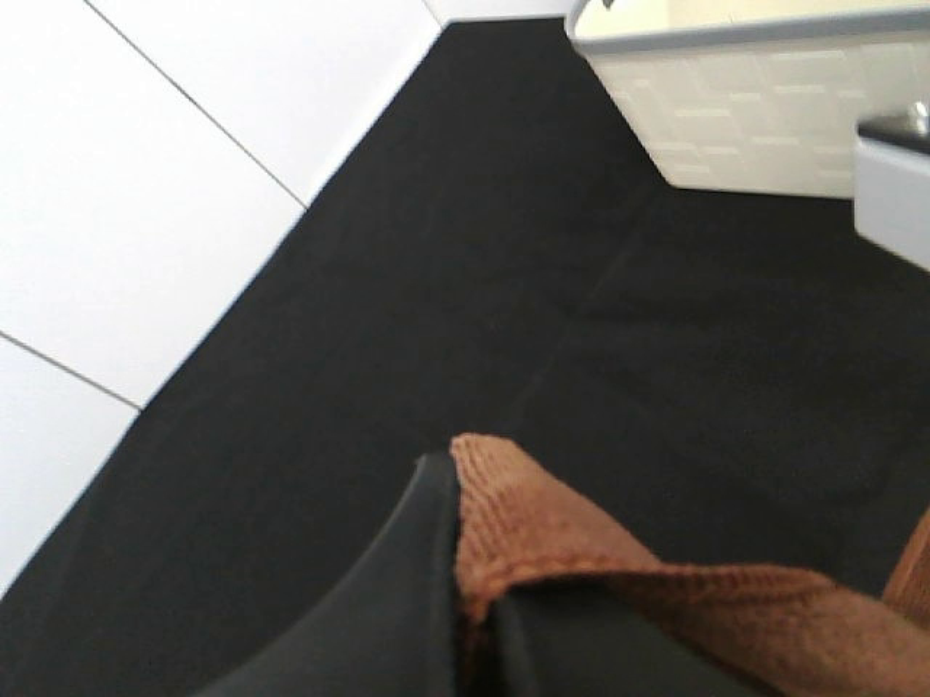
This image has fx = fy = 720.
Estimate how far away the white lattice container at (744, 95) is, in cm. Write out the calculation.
True span ~ 25.5 cm
Opposite edges: (613, 98), (916, 98)
Span in the image = 916 - 613 = 303 px
Distance from the camera = focal length * true span / span in the image = 720 * 25.5 / 303 = 60.6 cm
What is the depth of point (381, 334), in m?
0.891
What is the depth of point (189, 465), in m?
0.970
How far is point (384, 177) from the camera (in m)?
1.089
